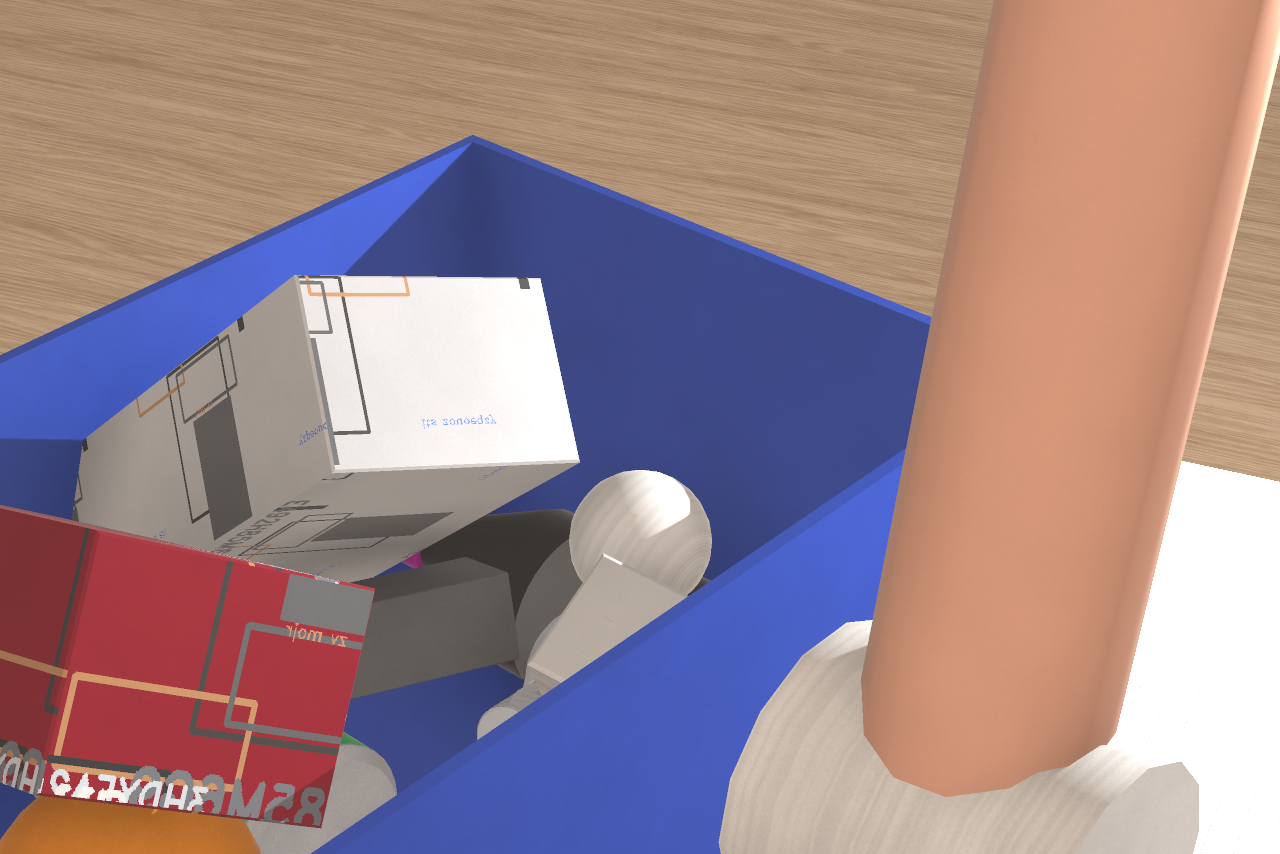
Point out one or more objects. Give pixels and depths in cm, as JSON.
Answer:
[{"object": "ball", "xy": [643, 528], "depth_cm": 79.8}]

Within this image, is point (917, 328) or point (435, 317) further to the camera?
point (917, 328)

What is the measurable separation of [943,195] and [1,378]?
6.357ft

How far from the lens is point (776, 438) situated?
90.4 centimetres

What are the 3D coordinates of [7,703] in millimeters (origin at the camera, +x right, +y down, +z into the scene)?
(-159, 69, 634)

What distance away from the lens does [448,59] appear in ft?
9.768

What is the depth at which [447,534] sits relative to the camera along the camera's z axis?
2.733ft

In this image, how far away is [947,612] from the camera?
58.9 cm

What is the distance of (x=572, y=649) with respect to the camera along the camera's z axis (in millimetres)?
764

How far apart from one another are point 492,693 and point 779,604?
22.9 cm

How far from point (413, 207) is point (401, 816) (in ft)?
1.173

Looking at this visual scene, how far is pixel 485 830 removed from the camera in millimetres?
660

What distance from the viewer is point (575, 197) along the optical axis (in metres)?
0.924

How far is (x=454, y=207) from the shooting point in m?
0.956

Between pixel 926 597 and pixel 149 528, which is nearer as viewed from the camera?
pixel 926 597

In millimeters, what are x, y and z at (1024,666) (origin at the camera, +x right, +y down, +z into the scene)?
(89, 56, 586)

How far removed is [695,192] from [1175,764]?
209.4cm

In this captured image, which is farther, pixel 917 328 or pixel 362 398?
pixel 917 328
